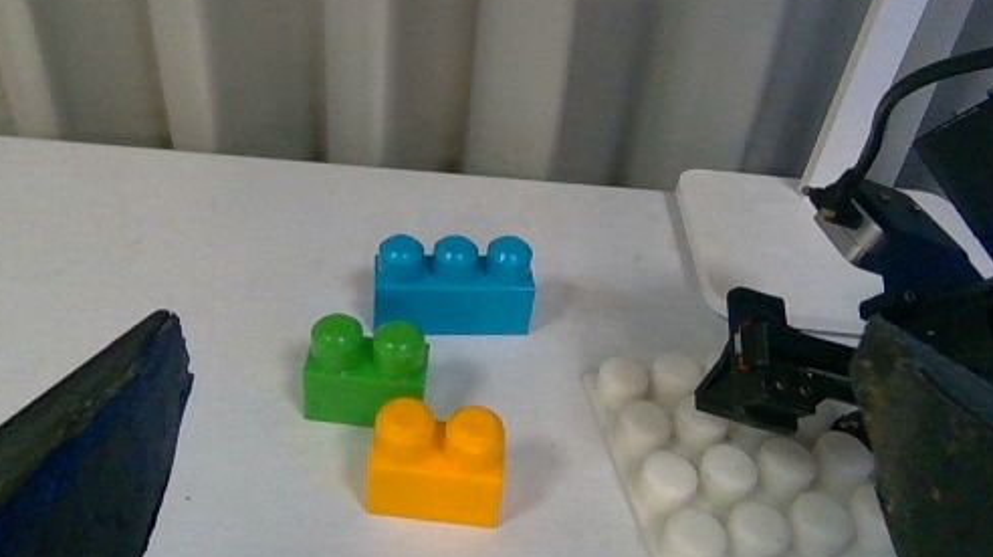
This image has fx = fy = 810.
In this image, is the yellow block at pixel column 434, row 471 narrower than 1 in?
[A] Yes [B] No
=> [B]
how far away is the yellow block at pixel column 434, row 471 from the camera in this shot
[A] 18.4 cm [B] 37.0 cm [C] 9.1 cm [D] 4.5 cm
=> [B]
